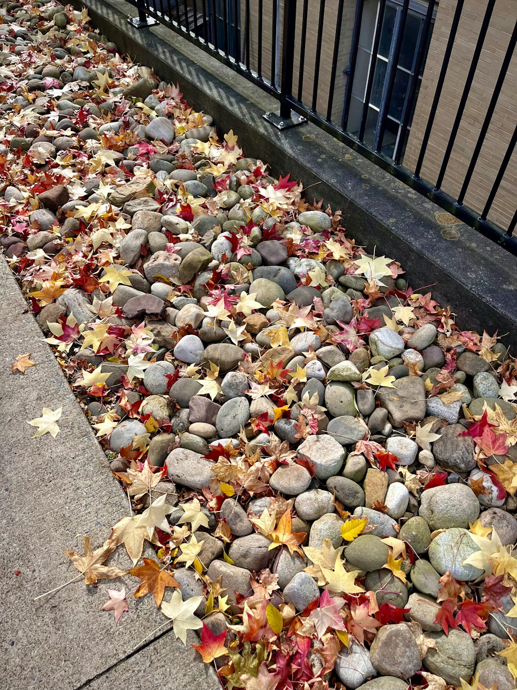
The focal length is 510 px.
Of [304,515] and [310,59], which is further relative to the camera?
[310,59]

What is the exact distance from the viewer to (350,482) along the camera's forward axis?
1825mm

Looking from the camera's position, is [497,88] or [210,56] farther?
[210,56]

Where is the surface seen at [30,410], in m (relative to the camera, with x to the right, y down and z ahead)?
(-0.91, 0.26, 2.03)

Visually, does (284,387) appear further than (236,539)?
Yes

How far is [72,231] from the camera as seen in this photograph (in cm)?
288

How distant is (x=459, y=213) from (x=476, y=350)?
2.15ft

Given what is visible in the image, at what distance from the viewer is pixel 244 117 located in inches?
128

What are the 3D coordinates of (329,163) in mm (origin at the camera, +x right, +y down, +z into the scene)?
(401, -1028, 2889)

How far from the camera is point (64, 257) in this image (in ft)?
8.91

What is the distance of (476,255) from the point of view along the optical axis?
235cm

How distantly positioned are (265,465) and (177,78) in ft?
10.4

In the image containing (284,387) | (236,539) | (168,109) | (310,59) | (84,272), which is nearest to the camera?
(236,539)

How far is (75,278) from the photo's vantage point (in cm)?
257

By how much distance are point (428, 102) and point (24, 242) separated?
340 inches

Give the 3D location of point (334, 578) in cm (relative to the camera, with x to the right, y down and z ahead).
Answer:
(24, 73, 160)

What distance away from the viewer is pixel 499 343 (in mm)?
2191

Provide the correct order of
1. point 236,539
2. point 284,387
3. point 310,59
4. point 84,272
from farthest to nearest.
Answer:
point 310,59 → point 84,272 → point 284,387 → point 236,539

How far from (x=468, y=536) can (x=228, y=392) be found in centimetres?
103

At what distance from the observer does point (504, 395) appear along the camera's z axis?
2098 millimetres

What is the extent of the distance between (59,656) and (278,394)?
1163 mm

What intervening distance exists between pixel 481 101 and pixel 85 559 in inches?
356

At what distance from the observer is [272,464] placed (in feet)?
6.21
